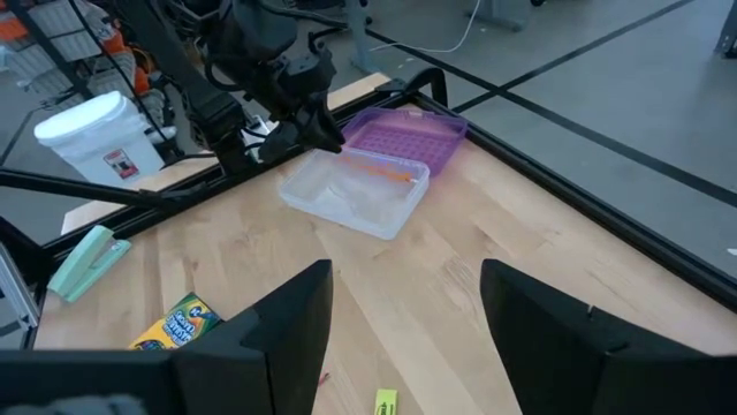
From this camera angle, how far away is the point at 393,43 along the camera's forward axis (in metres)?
3.208

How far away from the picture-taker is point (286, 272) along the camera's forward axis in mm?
509

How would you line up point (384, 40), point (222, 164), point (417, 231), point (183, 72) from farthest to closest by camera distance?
1. point (384, 40)
2. point (222, 164)
3. point (183, 72)
4. point (417, 231)

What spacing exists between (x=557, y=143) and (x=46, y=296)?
1.967 metres

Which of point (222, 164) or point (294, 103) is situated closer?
point (294, 103)

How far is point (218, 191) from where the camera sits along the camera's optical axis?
0.674 m

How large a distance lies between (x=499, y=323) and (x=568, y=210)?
44.4 cm

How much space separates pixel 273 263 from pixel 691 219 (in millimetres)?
1586

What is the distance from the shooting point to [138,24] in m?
0.522

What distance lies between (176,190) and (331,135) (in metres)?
0.346

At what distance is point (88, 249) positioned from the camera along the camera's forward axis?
571mm

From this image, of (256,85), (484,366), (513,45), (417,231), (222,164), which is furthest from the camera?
(513,45)

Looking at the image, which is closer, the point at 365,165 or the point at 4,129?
the point at 365,165

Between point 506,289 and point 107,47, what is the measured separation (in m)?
3.079

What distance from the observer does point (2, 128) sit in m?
3.473

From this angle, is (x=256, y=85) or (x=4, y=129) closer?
(x=256, y=85)

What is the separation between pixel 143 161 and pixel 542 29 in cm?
287.6

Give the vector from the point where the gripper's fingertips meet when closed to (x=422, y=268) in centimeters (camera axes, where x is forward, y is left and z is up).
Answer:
(35.7, -5.5, -5.4)

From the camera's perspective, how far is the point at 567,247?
1.442 ft

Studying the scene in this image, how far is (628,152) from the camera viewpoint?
66.44 inches

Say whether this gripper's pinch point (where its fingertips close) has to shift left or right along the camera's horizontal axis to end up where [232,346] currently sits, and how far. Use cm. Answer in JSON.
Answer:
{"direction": "left", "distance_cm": 3.2}

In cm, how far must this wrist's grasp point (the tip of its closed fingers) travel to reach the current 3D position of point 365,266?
38.1

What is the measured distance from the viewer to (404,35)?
3.281m

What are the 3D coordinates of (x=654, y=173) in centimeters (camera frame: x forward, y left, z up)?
(156.7, -121.0, 15.4)

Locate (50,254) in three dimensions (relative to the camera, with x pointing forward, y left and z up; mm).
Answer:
(618, 537, -75)

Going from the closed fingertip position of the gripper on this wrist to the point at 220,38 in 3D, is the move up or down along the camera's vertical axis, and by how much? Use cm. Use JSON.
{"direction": "up", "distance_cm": 20.9}

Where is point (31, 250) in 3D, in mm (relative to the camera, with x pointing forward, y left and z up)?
(587, 539, -65)
